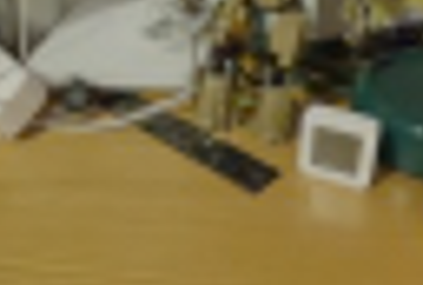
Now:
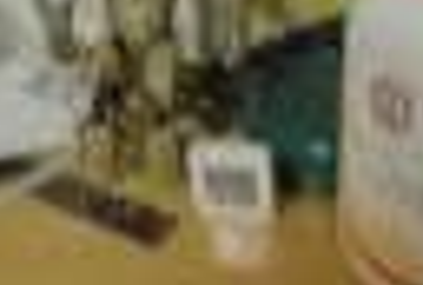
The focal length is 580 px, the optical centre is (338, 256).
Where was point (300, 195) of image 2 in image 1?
[395, 172]
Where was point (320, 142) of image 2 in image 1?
[422, 125]
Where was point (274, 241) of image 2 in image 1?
[366, 207]
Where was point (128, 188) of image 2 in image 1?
[234, 138]
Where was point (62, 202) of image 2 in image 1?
[167, 138]
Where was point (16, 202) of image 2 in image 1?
[120, 131]
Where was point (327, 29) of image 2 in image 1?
out of view
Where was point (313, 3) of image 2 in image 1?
out of view
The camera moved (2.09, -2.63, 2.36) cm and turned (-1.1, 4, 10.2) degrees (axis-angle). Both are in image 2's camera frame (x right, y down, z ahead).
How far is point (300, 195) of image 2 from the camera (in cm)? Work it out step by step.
Same point in image 1: (395, 172)
Lens distortion: small
With the camera's turn undone = (395, 172) rotated by (1.1, -4, -10.2) degrees = (338, 156)
Parallax in y = 156 - 195 = -39 px
Pixels from centre = 156 - 256 = -100 px
Depth = (focal length · move down - pixels from centre · move ahead) / parallax = (580 · (-2.63) - (-100) · 2.36) / (-39) = (-1525.4 - (-236)) / (-39) = -1289.4 / (-39) = 33.1 cm
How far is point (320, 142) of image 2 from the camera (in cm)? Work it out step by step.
Same point in image 1: (422, 125)
Lens distortion: small
With the camera's turn undone = (422, 125) rotated by (1.1, -4, -10.2) degrees = (356, 105)
Parallax in y = 105 - 142 = -37 px
Pixels from centre = 105 - 256 = -151 px
Depth = (focal length · move down - pixels from centre · move ahead) / parallax = (580 · (-2.63) - (-151) · 2.36) / (-37) = (-1525.4 - (-356.36)) / (-37) = -1169.04 / (-37) = 31.6 cm
